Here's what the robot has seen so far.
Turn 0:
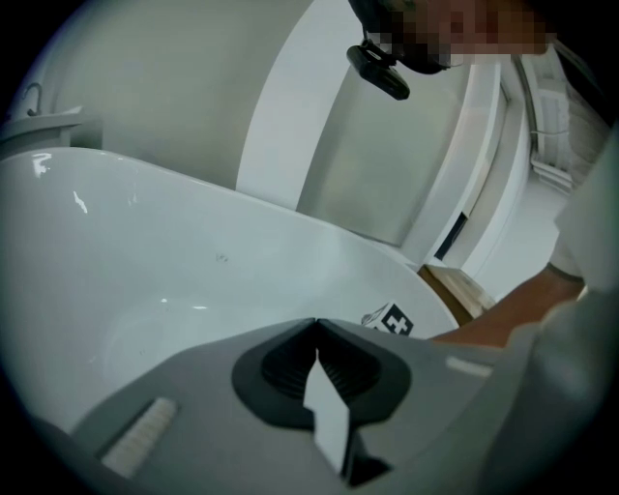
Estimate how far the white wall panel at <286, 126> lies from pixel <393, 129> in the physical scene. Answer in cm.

56.0 cm

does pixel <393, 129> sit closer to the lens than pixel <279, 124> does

No

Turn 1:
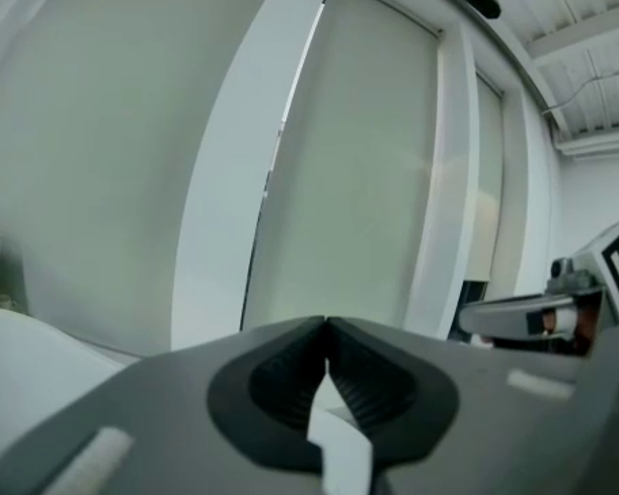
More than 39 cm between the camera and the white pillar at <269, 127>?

Yes

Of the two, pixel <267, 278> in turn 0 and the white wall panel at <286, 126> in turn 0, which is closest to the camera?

The white wall panel at <286, 126> in turn 0

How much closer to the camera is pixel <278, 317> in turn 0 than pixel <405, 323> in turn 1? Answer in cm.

53.4 cm

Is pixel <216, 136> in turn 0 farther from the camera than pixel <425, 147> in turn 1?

No

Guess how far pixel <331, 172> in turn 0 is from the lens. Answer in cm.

60.4 cm

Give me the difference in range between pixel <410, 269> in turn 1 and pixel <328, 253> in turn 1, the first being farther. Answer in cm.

18.1 cm

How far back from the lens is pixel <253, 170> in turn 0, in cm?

38.4 cm

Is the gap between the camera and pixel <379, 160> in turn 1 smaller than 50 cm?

No

